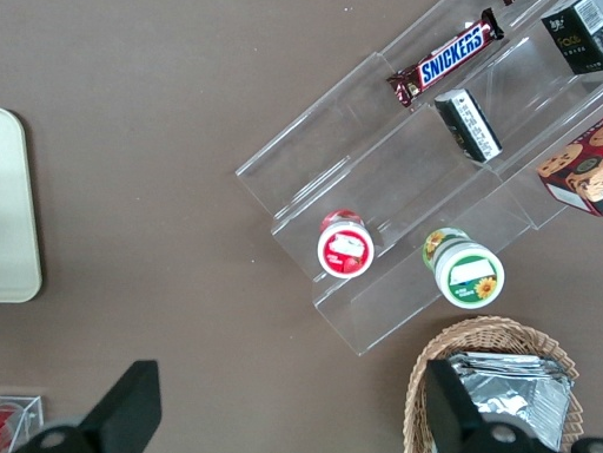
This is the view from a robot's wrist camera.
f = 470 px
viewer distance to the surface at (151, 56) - 569 millimeters
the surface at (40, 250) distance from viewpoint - 637 millimeters
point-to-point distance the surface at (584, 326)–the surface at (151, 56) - 668 millimeters
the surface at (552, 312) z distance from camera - 628 millimeters
